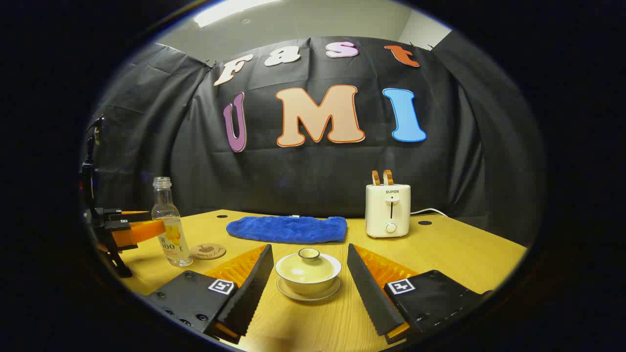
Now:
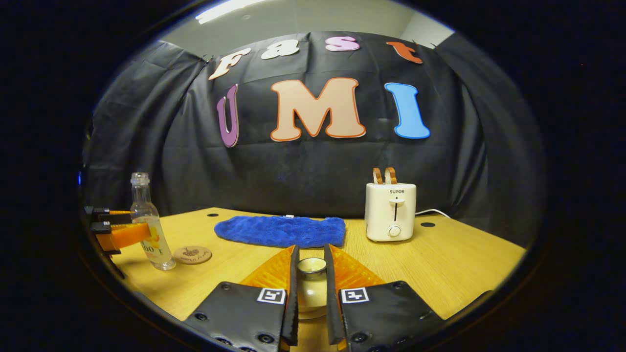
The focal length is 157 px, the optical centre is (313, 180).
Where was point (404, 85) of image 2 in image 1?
[401, 90]
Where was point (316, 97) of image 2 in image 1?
[318, 104]
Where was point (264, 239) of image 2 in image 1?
[273, 236]
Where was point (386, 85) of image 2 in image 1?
[384, 91]
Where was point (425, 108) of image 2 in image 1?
[421, 112]
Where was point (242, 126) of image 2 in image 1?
[250, 133]
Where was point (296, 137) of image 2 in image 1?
[300, 142]
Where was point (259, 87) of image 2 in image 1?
[264, 94]
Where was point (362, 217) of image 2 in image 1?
[362, 216]
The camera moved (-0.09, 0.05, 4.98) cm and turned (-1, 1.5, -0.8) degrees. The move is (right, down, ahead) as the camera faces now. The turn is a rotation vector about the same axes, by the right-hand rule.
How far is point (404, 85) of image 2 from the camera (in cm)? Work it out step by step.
In image 1: (401, 90)
Lens distortion: too large to triangulate
Depth by eye ≈ 53.9 cm
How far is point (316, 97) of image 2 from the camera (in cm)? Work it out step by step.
In image 1: (318, 104)
Lens distortion: too large to triangulate
Depth by eye ≈ 62.9 cm
